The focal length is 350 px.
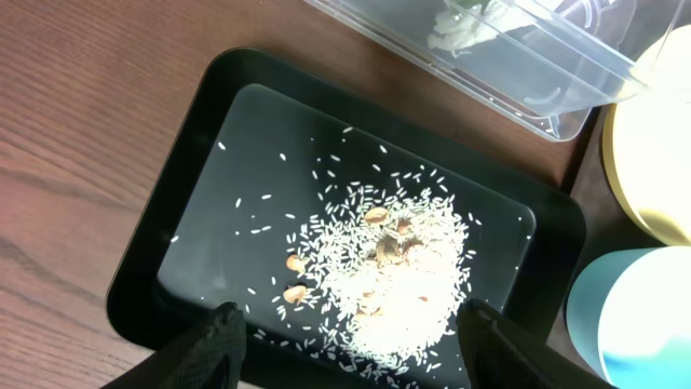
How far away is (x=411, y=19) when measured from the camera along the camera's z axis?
22.9cm

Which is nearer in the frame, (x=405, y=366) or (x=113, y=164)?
(x=113, y=164)

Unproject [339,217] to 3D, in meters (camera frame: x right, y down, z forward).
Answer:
(-0.006, 0.016, 0.252)

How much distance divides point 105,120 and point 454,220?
254mm

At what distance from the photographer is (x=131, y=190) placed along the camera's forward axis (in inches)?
9.28

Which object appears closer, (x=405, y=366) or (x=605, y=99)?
(x=605, y=99)

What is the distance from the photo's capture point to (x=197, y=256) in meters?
0.240

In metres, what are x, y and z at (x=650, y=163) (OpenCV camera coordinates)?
(0.247, -0.026, 0.283)

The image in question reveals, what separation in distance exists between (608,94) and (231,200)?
245 millimetres

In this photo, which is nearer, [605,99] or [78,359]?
[605,99]

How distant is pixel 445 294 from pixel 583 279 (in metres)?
0.111

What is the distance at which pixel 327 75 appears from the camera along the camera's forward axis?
25.2 cm

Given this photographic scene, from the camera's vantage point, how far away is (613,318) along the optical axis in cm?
27.4

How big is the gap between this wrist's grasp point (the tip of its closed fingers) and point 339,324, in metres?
0.168

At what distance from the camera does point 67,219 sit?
0.231 meters

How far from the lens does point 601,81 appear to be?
194mm

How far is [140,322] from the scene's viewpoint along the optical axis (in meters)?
0.215

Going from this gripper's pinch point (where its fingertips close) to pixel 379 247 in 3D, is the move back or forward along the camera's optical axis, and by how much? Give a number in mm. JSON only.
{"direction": "forward", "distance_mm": 158}

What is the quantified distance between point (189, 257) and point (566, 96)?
0.903 feet

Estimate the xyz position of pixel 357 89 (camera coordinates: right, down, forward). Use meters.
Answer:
(0.007, -0.077, 0.254)

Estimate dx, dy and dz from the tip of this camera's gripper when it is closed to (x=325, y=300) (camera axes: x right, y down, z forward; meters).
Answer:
(-0.015, 0.042, 0.156)

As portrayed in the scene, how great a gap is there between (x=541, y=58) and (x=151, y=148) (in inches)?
9.89

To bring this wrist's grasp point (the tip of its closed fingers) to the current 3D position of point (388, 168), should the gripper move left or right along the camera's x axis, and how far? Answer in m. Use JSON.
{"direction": "right", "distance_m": 0.030}

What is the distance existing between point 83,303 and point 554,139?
0.361 m

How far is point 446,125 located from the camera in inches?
10.38
